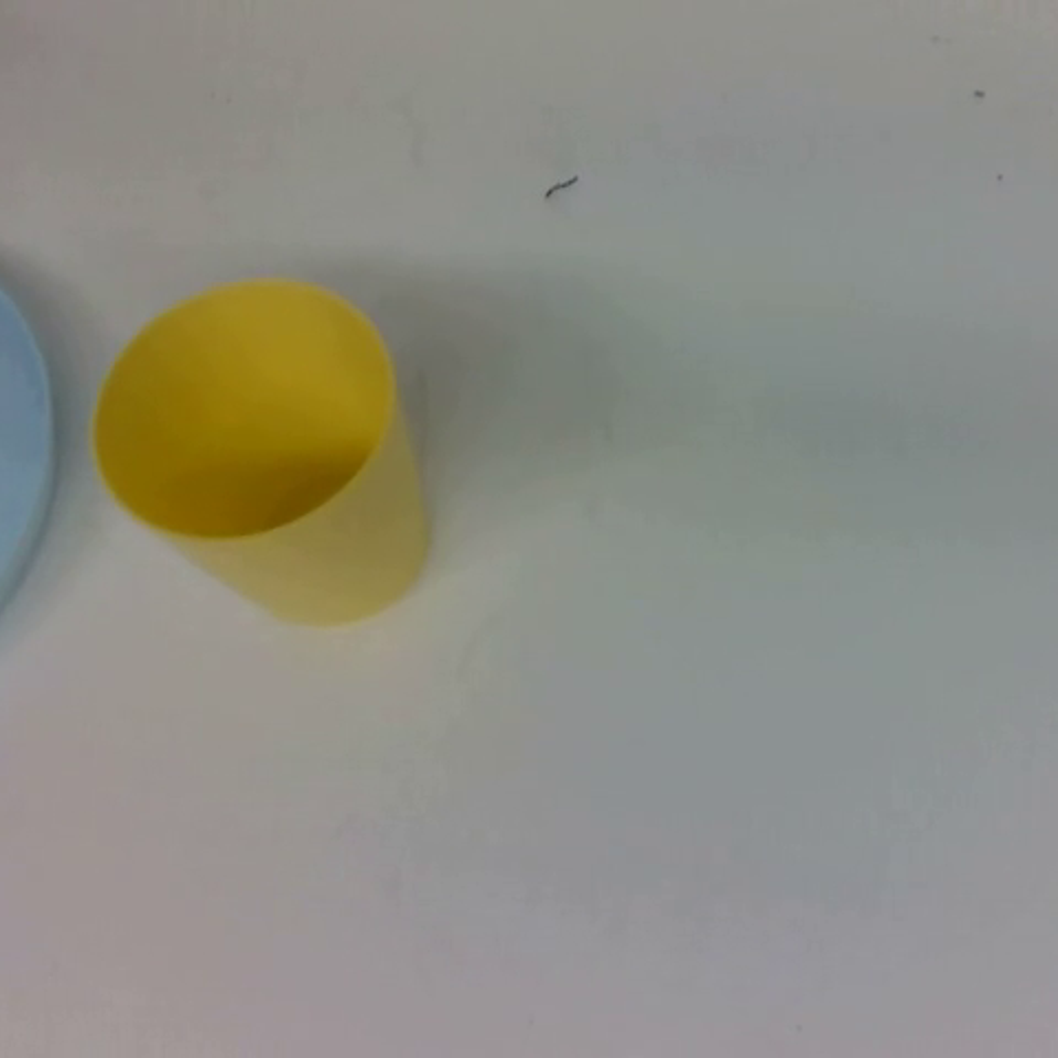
- Moving sideways, through which edge could the cup leave the frame after the shorter trip: right or left?
[A] right
[B] left
- B
- If arms enter from the left and right edges of the photo and the nearer arm always does the grasp, should the left arm take the cup?
[A] yes
[B] no
- A
- If the light blue plate @ (3,380) were knocked straight sideways toward the closer of the photo's left and right edges, which edge would it head for, left or right?
[A] right
[B] left
- B
